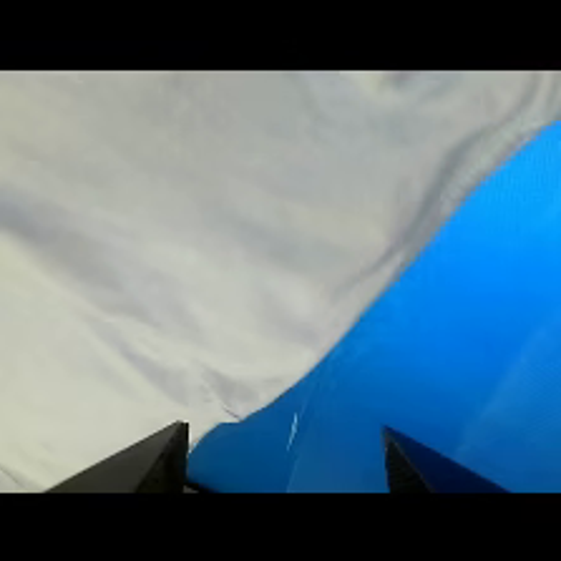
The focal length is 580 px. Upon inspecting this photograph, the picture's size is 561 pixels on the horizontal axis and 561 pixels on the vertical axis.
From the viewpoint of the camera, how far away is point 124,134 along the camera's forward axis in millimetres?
222

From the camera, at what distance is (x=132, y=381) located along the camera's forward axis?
11.49 inches

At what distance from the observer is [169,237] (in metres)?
0.241

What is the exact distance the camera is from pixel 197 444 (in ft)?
1.002

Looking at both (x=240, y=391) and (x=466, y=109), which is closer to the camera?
(x=466, y=109)

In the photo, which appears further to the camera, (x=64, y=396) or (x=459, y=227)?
(x=64, y=396)

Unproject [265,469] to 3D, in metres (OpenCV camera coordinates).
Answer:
(-0.008, 0.101, 0.303)

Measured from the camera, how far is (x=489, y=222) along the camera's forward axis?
21.0 centimetres

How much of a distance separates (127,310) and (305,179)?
0.358 ft

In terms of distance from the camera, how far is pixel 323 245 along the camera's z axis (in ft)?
0.747

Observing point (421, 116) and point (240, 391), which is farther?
point (240, 391)

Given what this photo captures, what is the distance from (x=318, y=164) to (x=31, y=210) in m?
0.129

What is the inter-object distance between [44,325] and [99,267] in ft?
0.181

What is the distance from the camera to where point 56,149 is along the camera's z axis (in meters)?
0.232

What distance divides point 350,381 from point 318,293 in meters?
0.048

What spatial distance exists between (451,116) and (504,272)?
6.2 centimetres

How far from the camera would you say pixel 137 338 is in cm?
27.5

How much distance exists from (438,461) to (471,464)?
150 millimetres

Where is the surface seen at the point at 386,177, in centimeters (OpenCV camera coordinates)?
(3.7, -3.6, 20.9)

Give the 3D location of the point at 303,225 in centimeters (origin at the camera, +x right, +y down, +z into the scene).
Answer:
(0.9, -2.1, 22.5)

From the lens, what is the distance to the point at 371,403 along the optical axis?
26.3 centimetres
